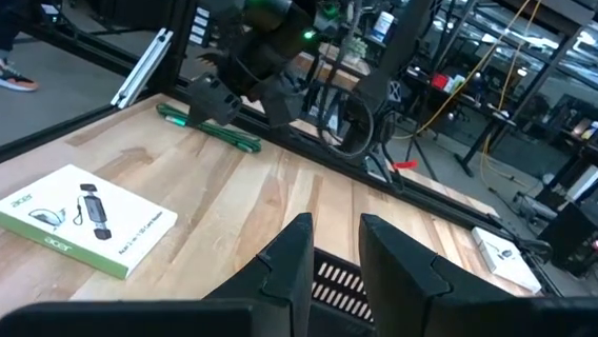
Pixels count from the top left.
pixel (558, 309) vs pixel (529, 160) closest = pixel (558, 309)
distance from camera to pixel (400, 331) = 7 cm
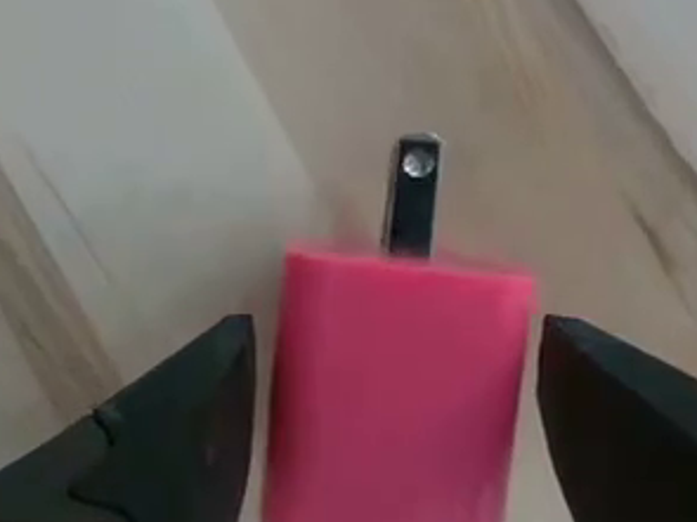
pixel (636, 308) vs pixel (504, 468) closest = pixel (504, 468)
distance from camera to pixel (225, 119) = 13 cm
